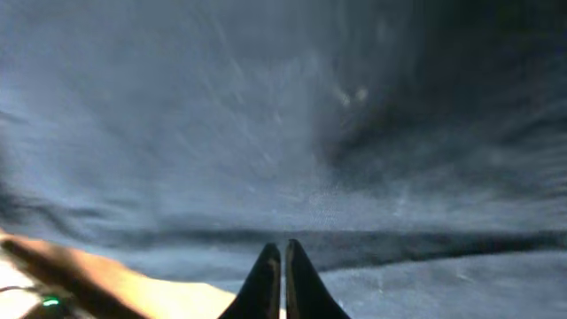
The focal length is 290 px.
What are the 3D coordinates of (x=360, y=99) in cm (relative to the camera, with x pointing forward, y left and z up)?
(10.7, -2.9, 2.2)

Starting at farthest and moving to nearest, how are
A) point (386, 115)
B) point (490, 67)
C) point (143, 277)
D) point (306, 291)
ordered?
point (143, 277), point (386, 115), point (490, 67), point (306, 291)

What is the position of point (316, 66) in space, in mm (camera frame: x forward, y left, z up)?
(109, -14, 35)

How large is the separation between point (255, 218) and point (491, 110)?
12.6cm

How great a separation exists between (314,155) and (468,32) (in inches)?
2.81

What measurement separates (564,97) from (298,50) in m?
0.082

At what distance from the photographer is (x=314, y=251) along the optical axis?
0.158m

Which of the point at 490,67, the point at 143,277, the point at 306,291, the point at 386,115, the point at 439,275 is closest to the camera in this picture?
the point at 306,291

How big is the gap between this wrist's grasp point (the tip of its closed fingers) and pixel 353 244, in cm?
6.3

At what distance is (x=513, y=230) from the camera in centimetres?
10.4

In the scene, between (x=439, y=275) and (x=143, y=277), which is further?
(x=143, y=277)

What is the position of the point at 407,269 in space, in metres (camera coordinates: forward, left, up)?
(0.136, -0.060, -0.053)

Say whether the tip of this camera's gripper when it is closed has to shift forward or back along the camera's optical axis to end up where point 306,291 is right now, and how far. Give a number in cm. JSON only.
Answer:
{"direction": "back", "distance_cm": 3.2}

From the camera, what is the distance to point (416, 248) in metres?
0.129

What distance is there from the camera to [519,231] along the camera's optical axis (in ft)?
0.338

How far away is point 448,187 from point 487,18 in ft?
0.190

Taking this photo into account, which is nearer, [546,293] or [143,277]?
[546,293]

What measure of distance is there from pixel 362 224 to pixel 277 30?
0.094 meters

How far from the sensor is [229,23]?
0.116 metres

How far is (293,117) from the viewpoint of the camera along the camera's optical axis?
125mm

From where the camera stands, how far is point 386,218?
0.129 m

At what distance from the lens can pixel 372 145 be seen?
0.114m

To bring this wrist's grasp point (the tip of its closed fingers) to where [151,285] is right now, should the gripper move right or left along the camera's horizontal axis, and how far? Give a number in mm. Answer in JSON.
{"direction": "left", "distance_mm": 129}

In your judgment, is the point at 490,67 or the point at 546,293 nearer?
the point at 490,67

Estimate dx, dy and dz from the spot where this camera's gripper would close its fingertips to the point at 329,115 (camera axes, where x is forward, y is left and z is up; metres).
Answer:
(0.022, -0.020, 0.052)

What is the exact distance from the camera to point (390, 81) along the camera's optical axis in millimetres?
99
